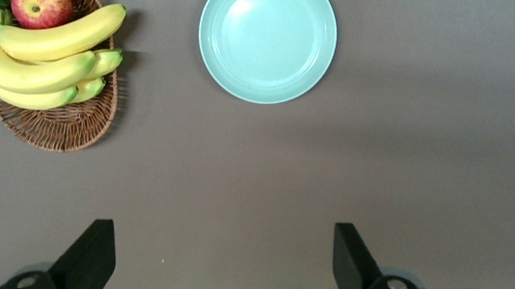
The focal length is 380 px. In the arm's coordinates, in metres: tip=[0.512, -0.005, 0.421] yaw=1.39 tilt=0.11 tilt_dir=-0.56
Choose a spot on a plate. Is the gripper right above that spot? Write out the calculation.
Plate: at (267, 36)
Going straight down, the gripper lands at: (252, 91)
Gap right in the image ≈ 0.025 m
Gap up in the image ≈ 0.083 m
Image right, in the arm's axes = (cos(yaw), sin(yaw)) = (cos(1.39), sin(1.39)) = (0.180, 0.984)
Image up, in the arm's axes = (-sin(yaw), cos(yaw)) = (-0.984, 0.180)
Move = gap right × image right + gap up × image up = 0.025 × (0.180, 0.984) + 0.083 × (-0.984, 0.180) = (-0.077, 0.040) m
Goal = tip + move = (0.512, -0.005) + (-0.077, 0.040) = (0.435, 0.035) m
Distance to move = √((-0.077)² + 0.040²) = 0.087 m
Lined up (within 0.02 m)? 0.087 ≥ 0.02, so no
